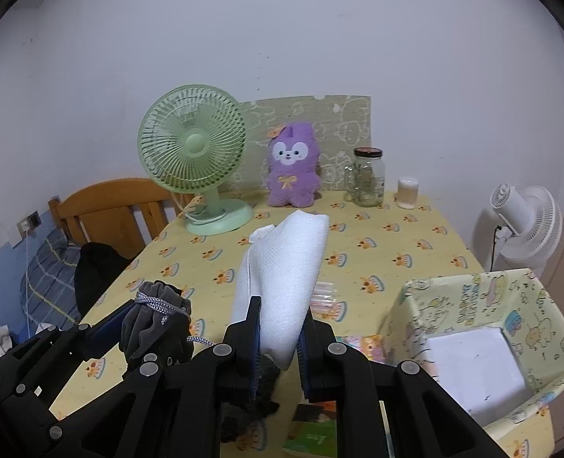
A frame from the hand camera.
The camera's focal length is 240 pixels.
<question>The green booklet located at 312,437 or the white fabric pouch located at 283,279, which one's closer? Reply in plain English.</question>
<answer>The white fabric pouch is the nearer one.</answer>
<question>Given point 335,190 and point 457,298, return the one farther from the camera. Reply in plain English.</question>
<answer>I'd go with point 335,190.</answer>
<question>Which is at a greater distance from the camera, point 390,68 or point 413,295? Reply in plain English.</question>
<answer>Probably point 390,68.</answer>
<question>What distance separates point 329,348 from the camera? Report lengths in mm. Reply in plain English.</question>
<answer>It's 75mm away.</answer>
<question>Please tell me the depth of point 205,328 as seen from the camera. Report lengths in mm. Reply in plain English.</question>
<answer>It's roughly 290mm from the lens.</answer>
<question>Please estimate how far the green booklet located at 312,437 lies from point 457,298. Report lengths in mm. Reply in plain English.</question>
<answer>Around 194mm, point to point.</answer>
